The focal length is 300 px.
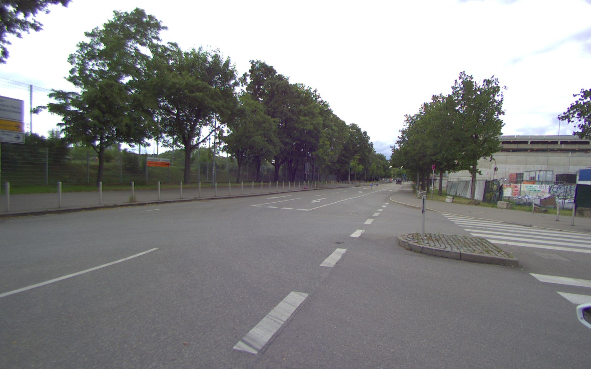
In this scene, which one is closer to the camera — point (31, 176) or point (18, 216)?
point (18, 216)

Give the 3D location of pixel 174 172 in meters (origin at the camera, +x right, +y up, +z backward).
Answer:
(-12.48, 1.43, -30.82)

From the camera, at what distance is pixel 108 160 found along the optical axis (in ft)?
87.6

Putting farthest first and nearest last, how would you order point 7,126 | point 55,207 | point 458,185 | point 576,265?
point 458,185 → point 7,126 → point 55,207 → point 576,265

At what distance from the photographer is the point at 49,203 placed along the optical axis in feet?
39.4

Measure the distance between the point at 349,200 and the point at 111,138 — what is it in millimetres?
15854

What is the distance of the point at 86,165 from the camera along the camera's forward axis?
2357 centimetres

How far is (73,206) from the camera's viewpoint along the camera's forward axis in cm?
1152

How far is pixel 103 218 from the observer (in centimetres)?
968

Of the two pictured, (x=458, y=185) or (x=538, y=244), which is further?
(x=458, y=185)

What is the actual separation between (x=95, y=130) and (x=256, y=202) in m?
10.8

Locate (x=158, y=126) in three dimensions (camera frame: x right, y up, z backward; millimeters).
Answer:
(-11317, 4748, -24672)

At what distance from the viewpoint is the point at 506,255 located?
6073 millimetres

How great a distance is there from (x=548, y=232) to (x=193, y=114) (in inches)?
979

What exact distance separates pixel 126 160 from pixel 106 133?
22.9ft

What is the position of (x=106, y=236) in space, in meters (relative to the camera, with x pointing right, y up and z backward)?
(-4.63, -1.14, -7.31)

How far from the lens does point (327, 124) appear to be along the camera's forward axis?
4609 cm

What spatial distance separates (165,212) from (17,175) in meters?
12.7

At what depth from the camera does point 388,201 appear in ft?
73.9

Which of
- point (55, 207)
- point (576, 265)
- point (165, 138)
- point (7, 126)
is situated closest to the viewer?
point (576, 265)

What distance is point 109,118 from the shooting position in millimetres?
18849

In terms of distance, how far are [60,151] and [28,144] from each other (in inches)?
76.0

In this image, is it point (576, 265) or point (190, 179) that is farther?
point (190, 179)
